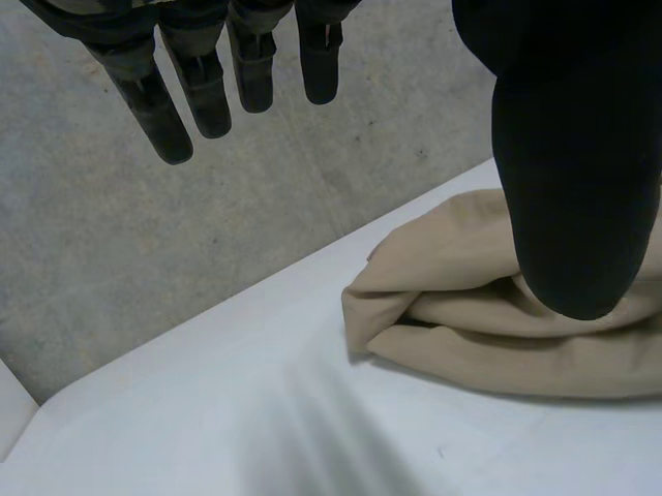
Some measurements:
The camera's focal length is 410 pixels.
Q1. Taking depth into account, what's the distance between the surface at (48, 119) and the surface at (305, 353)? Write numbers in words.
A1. Fifty-one centimetres.

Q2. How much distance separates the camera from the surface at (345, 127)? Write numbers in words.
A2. Seventy-three centimetres.

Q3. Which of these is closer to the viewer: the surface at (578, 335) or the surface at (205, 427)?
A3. The surface at (578, 335).

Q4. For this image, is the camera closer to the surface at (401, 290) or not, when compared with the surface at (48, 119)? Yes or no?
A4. Yes.

